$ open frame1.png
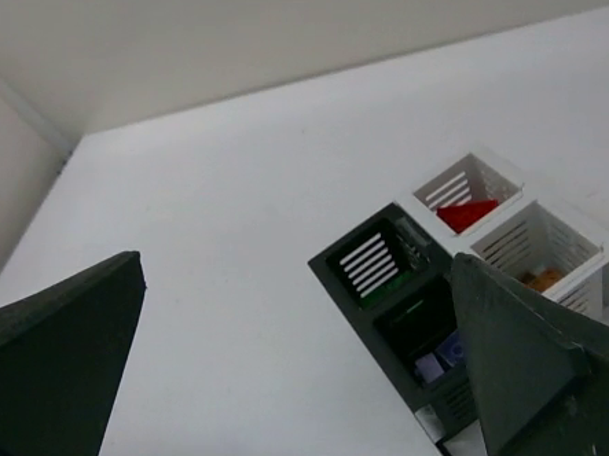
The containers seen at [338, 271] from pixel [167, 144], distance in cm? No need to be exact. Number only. 61
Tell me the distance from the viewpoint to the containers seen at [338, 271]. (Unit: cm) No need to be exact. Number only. 55
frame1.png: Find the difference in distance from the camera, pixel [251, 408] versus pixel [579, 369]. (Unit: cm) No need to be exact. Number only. 54
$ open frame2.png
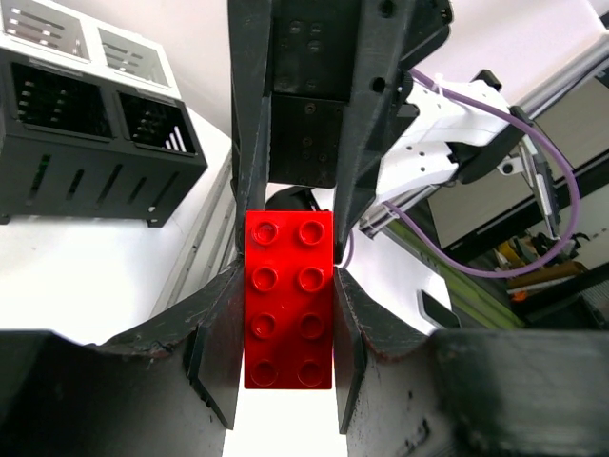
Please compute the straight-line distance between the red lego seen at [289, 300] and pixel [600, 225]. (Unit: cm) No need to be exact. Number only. 451
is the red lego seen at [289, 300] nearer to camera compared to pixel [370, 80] Yes.
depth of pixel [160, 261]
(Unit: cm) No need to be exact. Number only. 47
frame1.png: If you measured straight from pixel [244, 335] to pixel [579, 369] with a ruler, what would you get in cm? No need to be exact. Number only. 63
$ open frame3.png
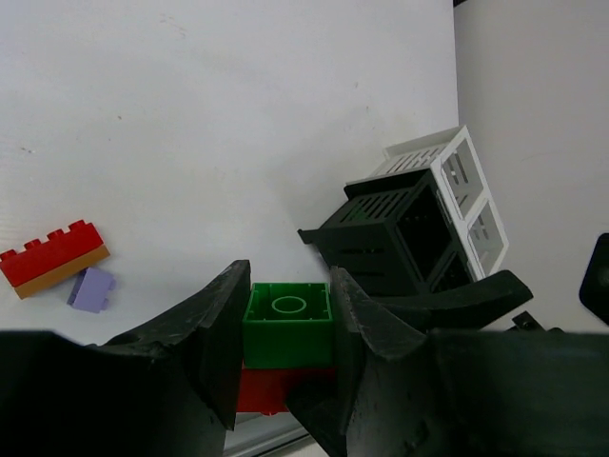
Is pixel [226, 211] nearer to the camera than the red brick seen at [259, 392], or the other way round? red brick seen at [259, 392]
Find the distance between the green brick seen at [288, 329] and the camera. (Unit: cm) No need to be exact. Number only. 12
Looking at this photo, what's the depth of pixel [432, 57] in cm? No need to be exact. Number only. 67
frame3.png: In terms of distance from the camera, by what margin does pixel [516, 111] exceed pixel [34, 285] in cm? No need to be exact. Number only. 42
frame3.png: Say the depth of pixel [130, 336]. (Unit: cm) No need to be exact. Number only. 8
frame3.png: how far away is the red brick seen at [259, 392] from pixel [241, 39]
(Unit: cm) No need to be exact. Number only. 39
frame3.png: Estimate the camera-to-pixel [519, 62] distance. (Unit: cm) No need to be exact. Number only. 68
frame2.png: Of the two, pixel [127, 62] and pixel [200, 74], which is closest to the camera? pixel [127, 62]
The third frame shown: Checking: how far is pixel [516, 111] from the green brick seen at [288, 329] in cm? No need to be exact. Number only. 73
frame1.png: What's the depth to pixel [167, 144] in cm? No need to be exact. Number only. 104
